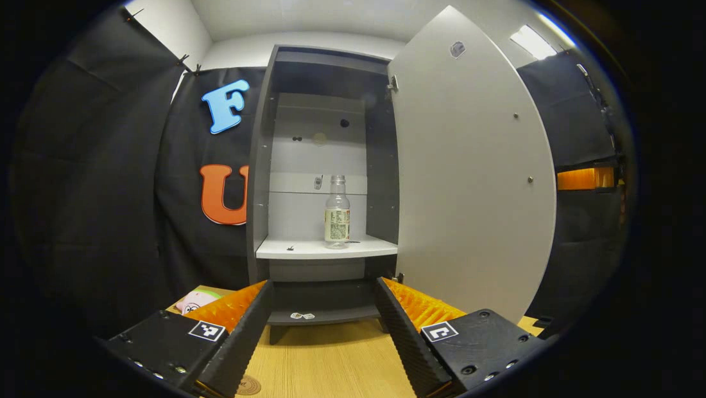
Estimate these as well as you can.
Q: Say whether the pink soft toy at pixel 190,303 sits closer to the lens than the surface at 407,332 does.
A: No
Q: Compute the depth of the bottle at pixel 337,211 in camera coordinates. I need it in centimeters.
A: 49.9 centimeters
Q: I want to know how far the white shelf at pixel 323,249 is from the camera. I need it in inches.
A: 18.8 inches
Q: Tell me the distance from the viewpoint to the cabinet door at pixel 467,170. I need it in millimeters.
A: 311 millimeters
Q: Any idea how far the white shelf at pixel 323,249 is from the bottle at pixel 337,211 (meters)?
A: 0.110 meters
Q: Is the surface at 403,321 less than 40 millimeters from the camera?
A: No
